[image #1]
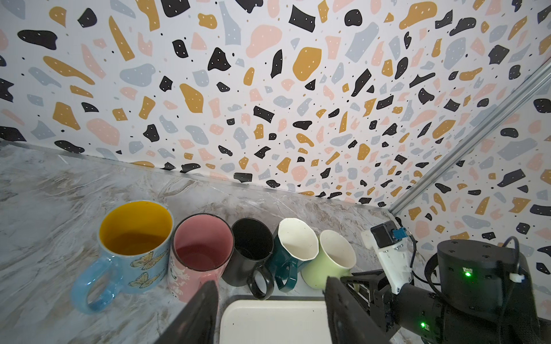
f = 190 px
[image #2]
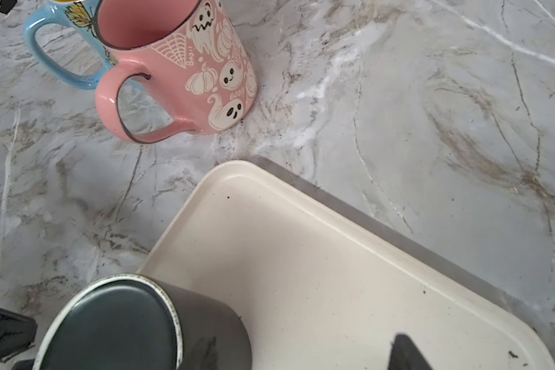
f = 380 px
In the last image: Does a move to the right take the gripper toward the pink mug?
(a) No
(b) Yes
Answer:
(a)
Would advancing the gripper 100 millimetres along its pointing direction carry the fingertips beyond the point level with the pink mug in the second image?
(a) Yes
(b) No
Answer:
(b)
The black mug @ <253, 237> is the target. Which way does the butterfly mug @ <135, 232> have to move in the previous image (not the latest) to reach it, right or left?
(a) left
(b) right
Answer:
(b)
